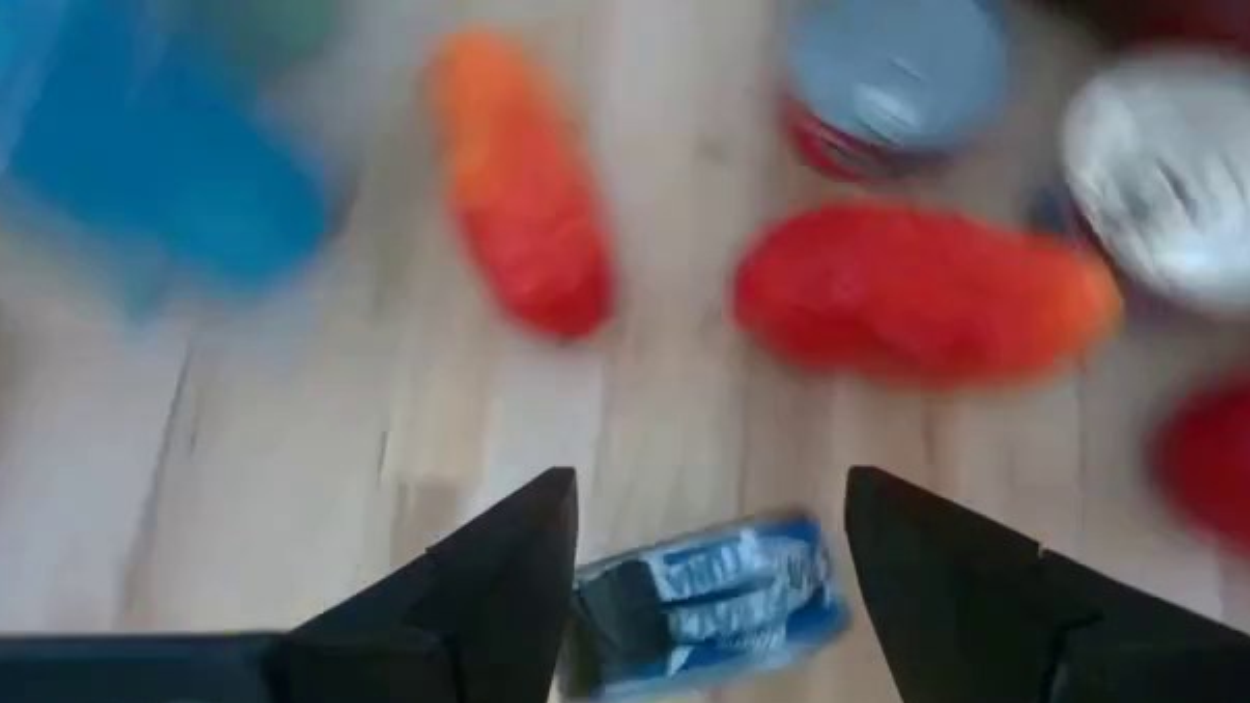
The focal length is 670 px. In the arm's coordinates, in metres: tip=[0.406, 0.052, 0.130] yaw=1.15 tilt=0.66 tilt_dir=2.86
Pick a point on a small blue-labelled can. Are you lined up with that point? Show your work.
Small blue-labelled can: pixel (707, 592)
Spot straight below the gripper: (729, 527)
Offset right in the picture ≈ -0.006 m
Offset up in the picture ≈ -0.015 m
Picture right, in the arm's axes = (cos(yaw), sin(yaw)) = (cos(1.15), sin(1.15)) = (0.408, 0.913)
Picture up, in the arm's axes = (-sin(yaw), cos(yaw)) = (-0.913, 0.408)
Move = offset right × picture right + offset up × picture up = -0.006 × (0.408, 0.913) + (-0.015) × (-0.913, 0.408) = (0.011, -0.012) m
New position = tip + move = (0.406, 0.052) + (0.011, -0.012) = (0.417, 0.040) m
Length of the move = √(0.011² + (-0.012)²) = 0.016 m
Lined up (within 0.02 m)? 0.016 < 0.02, so yes
